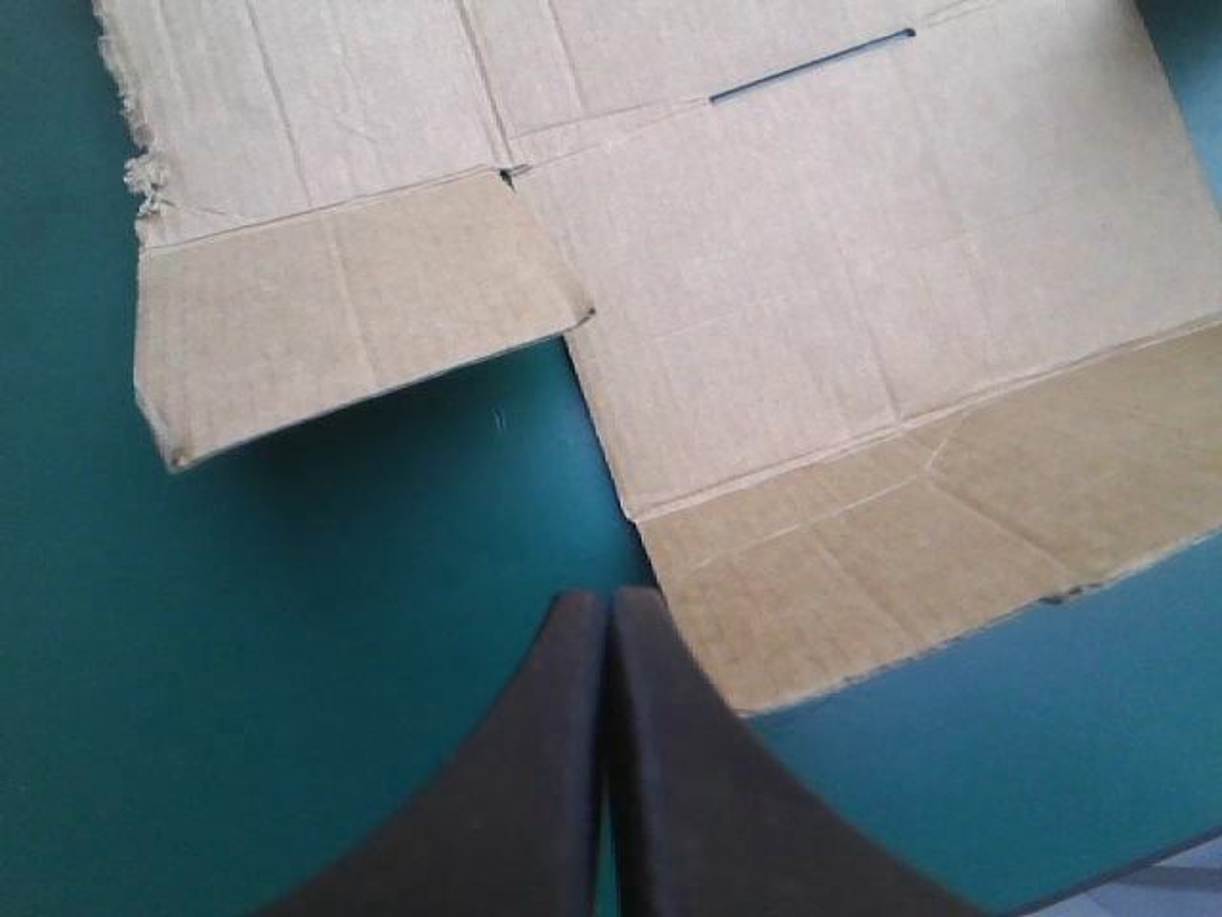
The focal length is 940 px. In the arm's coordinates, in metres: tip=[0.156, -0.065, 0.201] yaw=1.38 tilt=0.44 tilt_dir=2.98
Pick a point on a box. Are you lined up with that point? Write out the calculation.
Box: at (841, 325)
Where the gripper would land: (617, 568)
Error right in the image ≈ 0.061 m
Error up in the image ≈ 0.062 m
Image right, in the arm's axes = (cos(yaw), sin(yaw)) = (cos(1.38), sin(1.38)) = (0.190, 0.982)
Image up, in the arm's axes = (-sin(yaw), cos(yaw)) = (-0.982, 0.190)
Move = error right × image right + error up × image up = 0.061 × (0.190, 0.982) + 0.062 × (-0.982, 0.190) = (-0.049, 0.072) m
New position = tip + move = (0.156, -0.065) + (-0.049, 0.072) = (0.107, 0.007) m
Length of the move = √((-0.049)² + 0.072²) = 0.087 m
Lined up (within 0.02 m)? 0.087 ≥ 0.02, so no
